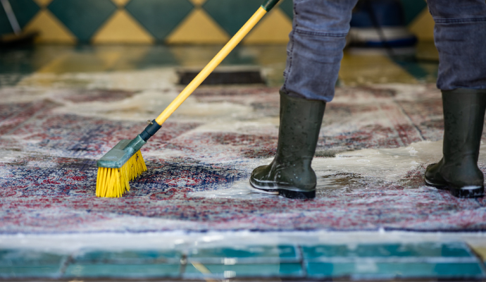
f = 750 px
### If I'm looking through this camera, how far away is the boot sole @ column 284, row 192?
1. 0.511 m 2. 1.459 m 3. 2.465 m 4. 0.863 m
3

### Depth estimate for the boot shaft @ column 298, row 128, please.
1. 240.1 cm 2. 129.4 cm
1

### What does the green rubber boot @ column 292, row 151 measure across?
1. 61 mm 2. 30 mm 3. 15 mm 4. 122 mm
4

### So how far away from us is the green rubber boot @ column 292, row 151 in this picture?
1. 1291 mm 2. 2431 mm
2

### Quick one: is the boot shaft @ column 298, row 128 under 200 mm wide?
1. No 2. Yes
2

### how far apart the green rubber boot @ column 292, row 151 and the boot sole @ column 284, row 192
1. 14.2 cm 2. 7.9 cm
1

